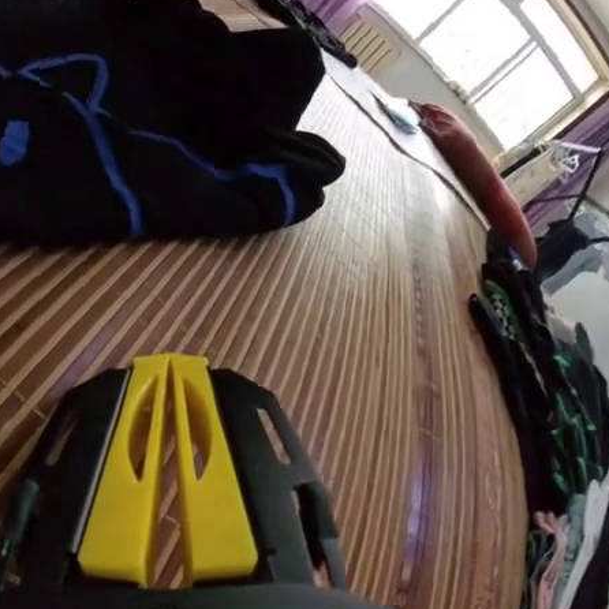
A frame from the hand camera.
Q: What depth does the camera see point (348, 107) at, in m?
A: About 0.996 metres
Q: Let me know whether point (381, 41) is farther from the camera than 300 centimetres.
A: Yes
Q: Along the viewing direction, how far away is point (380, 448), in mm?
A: About 329 millimetres
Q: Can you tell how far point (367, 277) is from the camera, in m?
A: About 0.478 metres
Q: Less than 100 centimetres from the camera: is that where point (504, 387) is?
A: Yes
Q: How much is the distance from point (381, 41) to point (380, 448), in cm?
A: About 526.6 centimetres
